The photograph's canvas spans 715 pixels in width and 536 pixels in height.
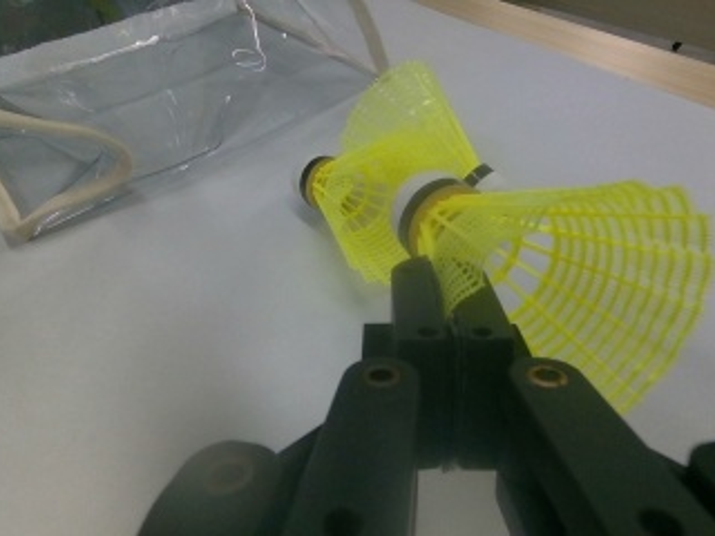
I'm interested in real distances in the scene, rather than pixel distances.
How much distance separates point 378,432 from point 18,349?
8.18 inches

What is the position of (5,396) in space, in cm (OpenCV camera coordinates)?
(-13.5, 5.0, 19.5)

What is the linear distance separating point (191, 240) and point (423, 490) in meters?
0.162

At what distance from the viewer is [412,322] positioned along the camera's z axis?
0.084 metres

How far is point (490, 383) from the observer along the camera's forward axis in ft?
0.253

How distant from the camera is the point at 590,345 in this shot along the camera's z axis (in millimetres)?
139

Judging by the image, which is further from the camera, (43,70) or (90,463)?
(43,70)

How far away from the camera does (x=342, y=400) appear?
0.219 ft

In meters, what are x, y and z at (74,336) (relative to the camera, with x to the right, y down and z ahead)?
(-0.118, 0.029, 0.212)

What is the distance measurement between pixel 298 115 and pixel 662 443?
0.870 ft

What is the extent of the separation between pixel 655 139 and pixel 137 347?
0.283 meters

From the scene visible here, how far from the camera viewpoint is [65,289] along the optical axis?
231mm

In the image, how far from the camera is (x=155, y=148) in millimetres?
304

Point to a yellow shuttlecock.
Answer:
[575,269]

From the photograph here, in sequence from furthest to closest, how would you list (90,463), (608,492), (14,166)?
(14,166) → (90,463) → (608,492)

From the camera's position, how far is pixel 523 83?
1.036 feet

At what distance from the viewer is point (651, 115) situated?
0.277 metres

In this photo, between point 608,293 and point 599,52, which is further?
point 599,52
